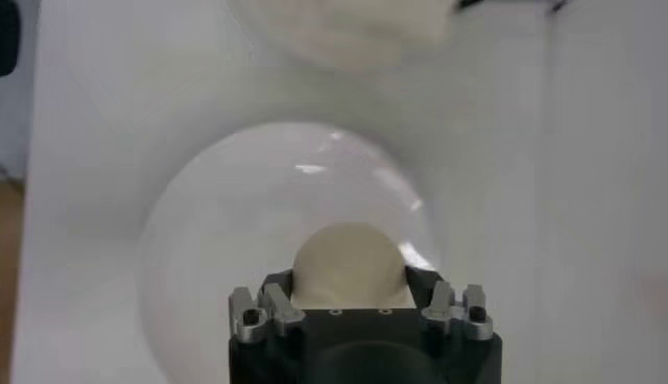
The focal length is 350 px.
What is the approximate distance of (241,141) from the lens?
328 millimetres

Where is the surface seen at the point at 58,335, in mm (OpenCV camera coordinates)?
(-252, 126, 310)

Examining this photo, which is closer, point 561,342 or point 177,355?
point 177,355

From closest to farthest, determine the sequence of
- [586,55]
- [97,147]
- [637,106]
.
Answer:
[97,147] < [637,106] < [586,55]

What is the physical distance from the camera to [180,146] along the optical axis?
0.34m

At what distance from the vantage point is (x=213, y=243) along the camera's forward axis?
0.34 m

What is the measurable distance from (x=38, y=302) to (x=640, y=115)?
2.041ft

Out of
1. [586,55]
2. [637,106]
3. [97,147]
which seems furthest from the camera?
[586,55]

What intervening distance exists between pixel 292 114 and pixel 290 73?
0.04 metres

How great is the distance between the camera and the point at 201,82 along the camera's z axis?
13.49 inches

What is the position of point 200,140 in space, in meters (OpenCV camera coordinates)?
(-0.136, -0.055, 0.342)

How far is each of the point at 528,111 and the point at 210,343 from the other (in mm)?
474

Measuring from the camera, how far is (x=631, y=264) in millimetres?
366

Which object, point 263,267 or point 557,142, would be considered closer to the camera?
point 263,267

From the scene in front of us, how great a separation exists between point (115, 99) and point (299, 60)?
182mm

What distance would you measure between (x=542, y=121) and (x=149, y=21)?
48.1cm

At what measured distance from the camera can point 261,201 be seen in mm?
355

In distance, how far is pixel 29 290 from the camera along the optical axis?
30.4cm

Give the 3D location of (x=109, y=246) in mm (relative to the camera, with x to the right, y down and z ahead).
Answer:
(-213, 47, 320)

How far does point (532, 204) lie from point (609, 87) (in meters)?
0.16

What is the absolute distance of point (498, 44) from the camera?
44.4 cm

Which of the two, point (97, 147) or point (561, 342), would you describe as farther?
point (561, 342)

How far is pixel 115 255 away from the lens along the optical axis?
0.32 m
